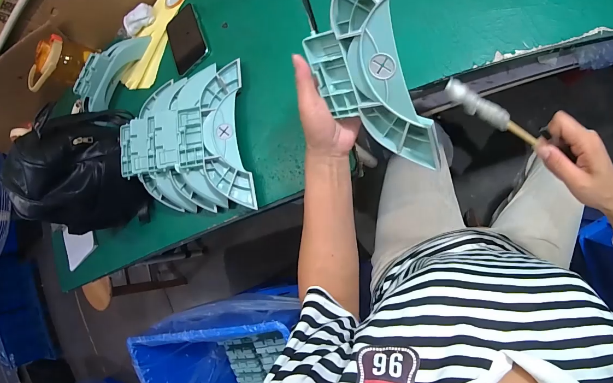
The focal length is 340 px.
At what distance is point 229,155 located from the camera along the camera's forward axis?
525mm

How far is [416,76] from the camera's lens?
1.428 feet

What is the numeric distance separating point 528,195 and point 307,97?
1.627 ft

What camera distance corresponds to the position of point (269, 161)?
53.5 centimetres

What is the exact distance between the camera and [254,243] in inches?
56.92

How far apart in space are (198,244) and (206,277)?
190 mm

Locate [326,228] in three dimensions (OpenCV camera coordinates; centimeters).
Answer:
(2.4, 4.5, 40.8)

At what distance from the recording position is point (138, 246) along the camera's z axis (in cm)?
65.2

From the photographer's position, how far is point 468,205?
3.478ft

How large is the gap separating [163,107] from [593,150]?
62.1cm

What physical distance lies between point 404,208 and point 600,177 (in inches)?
16.66

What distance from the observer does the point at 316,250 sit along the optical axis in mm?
411

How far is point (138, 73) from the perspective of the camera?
674 millimetres

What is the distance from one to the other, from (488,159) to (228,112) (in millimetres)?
927

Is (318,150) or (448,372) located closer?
(448,372)

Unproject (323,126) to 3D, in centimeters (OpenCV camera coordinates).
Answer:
(1.8, -7.1, 36.7)

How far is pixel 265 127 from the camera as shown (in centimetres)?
54.2

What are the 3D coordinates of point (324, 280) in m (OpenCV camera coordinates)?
(0.020, 0.110, 0.407)

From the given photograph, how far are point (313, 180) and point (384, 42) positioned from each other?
0.179m
